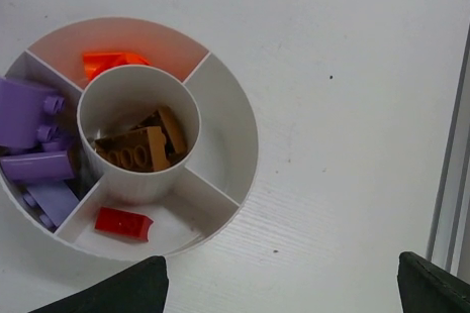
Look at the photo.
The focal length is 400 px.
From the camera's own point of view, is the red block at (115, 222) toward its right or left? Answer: Left.
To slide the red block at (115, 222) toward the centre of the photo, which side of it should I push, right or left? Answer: Left.
